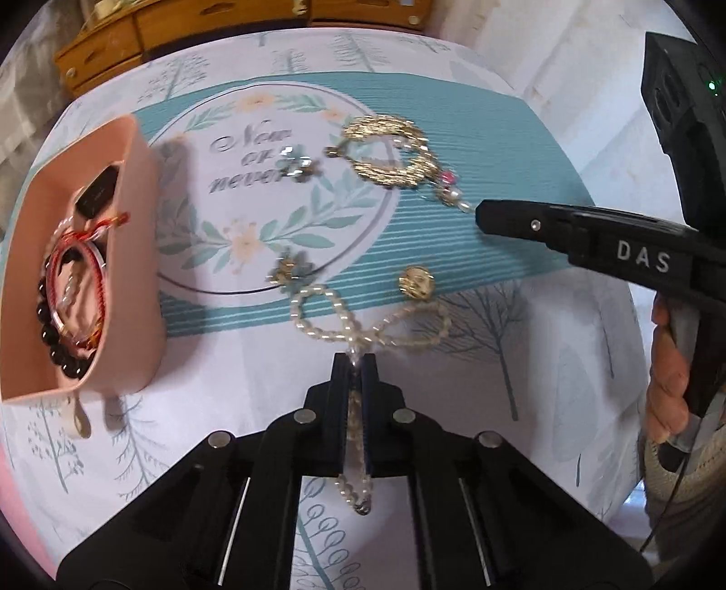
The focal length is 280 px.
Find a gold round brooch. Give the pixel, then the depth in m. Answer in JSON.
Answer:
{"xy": [416, 282], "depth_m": 0.146}

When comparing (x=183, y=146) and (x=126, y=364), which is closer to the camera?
(x=126, y=364)

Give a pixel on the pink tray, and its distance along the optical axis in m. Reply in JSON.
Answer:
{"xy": [140, 254], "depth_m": 0.112}

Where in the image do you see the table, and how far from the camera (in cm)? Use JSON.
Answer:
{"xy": [521, 363], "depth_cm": 14.2}

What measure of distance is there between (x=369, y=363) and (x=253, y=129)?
0.585 ft

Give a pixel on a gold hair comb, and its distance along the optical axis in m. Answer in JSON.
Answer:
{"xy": [389, 152], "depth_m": 0.180}

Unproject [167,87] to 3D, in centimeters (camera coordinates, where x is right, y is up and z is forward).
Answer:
(-20.1, 21.0, 18.7)

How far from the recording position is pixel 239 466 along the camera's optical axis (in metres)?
0.061

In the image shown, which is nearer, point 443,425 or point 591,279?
point 443,425

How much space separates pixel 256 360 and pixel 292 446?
0.069 metres

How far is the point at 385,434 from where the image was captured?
0.238 feet

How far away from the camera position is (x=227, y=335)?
12.7cm

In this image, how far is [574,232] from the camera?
78mm

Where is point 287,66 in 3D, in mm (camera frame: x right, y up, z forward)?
(-68, 218, 210)

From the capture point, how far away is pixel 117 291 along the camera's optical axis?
3.28 inches

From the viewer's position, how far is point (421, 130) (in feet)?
0.595

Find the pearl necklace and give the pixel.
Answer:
(358, 338)

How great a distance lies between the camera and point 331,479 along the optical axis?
110mm

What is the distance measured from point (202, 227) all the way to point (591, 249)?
18.7cm

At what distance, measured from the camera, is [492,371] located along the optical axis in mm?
139

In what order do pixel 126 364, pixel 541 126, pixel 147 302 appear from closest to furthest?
1. pixel 126 364
2. pixel 147 302
3. pixel 541 126

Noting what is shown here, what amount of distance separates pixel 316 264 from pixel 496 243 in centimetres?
11.7
